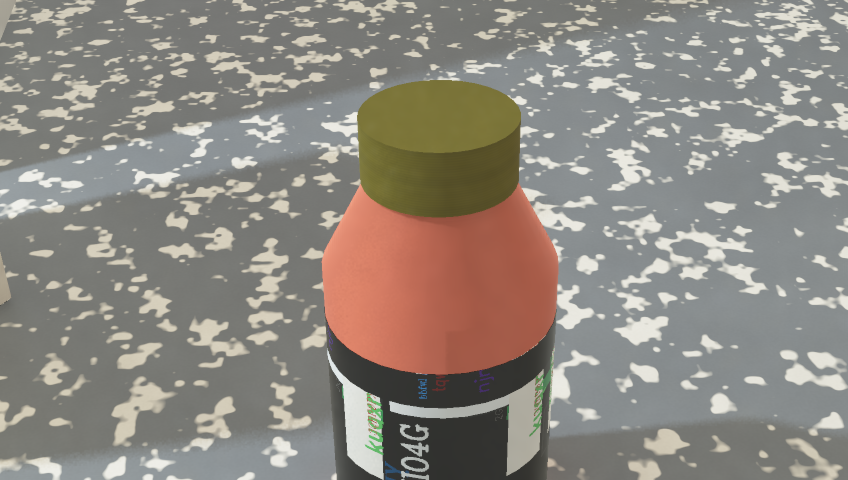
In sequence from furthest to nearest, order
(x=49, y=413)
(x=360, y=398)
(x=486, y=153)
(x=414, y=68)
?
1. (x=414, y=68)
2. (x=49, y=413)
3. (x=360, y=398)
4. (x=486, y=153)

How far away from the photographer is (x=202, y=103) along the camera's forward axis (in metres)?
0.46

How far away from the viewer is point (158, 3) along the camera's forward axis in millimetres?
550

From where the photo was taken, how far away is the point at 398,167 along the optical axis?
20.5cm

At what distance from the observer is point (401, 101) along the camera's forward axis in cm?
21.9

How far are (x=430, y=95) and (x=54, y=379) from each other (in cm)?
15.2

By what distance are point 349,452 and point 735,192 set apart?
0.670ft

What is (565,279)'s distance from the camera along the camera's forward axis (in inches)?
13.84

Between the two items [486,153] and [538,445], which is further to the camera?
[538,445]

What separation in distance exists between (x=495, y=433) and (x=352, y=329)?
0.04 m

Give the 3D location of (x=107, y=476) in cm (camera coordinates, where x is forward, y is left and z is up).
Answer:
(28.3, 7.6, -5.7)

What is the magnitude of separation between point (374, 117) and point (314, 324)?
131mm

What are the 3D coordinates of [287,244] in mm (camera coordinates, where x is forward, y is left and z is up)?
(370, 43, -1)

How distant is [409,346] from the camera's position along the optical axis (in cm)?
21.4

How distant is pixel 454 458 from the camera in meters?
0.23

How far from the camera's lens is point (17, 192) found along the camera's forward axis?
1.313 ft

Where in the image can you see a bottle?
[440,295]

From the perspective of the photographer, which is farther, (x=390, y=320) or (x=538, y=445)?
(x=538, y=445)
